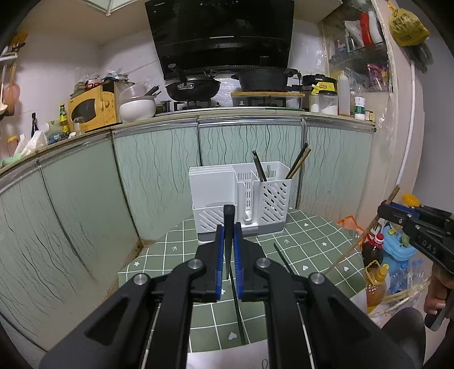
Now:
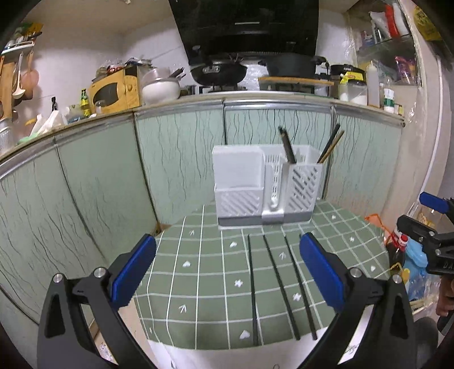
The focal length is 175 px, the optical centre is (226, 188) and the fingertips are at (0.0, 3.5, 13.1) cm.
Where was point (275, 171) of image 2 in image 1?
[248, 187]
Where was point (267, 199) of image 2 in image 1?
[241, 213]
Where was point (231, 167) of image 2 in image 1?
[207, 187]
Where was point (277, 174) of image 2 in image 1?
[250, 190]
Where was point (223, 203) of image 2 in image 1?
[201, 220]
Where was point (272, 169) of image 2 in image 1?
[245, 186]
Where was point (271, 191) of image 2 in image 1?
[245, 206]
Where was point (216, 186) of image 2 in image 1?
[194, 205]
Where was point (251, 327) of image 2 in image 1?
[238, 329]
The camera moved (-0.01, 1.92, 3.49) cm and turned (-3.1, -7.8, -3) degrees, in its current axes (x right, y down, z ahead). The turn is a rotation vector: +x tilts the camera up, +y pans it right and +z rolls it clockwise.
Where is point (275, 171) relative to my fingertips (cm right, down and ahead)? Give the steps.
In image 1: (248, 187)
Lens distortion: small
Corrected for the turn = (248, 187) rotated by (3.1, 7.8, 3) degrees = (273, 179)
Parallax in y = 179 - 171 = 8 px, too small to triangulate
Depth ≈ 35.0 cm
Right of the camera ≈ 10.1 cm
Down from the camera ≈ -3.4 cm
Offset = (right, down, depth) - fingertips = (10.1, -3.4, 35.0) - (0.0, 3.5, 13.1) = (10.1, -6.9, 21.9) cm
Would the fingertips close on that exact spot? no
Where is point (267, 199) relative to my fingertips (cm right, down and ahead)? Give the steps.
In image 1: (241, 213)
Lens distortion: small
Corrected for the turn = (241, 213) rotated by (3.1, 7.8, 3) degrees = (264, 205)
Parallax in y = 205 - 199 = 6 px, too small to triangulate
Depth ≈ 38.1 cm
Right of the camera ≈ 9.1 cm
Down from the camera ≈ 2.4 cm
Offset = (right, down, depth) - fingertips = (9.1, 2.4, 38.1) - (0.0, 3.5, 13.1) = (9.1, -1.1, 25.0) cm
Would the fingertips close on that exact spot? no
